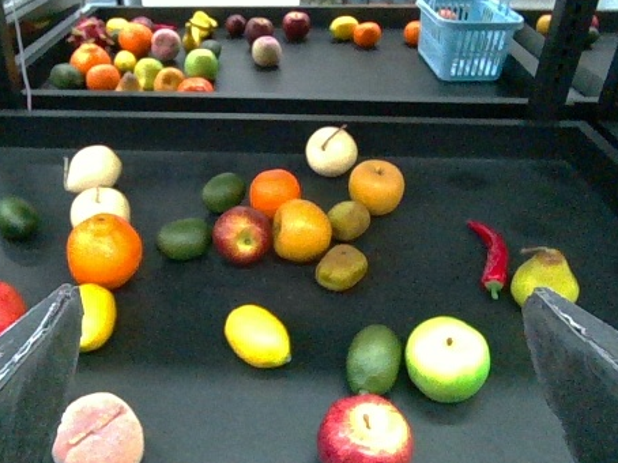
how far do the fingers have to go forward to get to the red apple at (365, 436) approx. 223 millimetres
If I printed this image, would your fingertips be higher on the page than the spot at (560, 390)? yes
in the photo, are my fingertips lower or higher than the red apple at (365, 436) higher
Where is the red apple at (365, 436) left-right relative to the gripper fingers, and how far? 88 millimetres right
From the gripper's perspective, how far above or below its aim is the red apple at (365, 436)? 358 millimetres down
